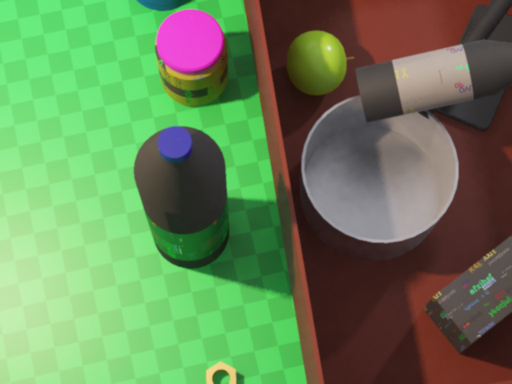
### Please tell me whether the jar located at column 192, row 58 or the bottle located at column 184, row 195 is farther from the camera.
jar

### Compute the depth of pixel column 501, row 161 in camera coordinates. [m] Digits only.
1.32

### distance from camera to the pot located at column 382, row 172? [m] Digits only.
1.31

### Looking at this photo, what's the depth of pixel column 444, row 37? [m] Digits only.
1.37

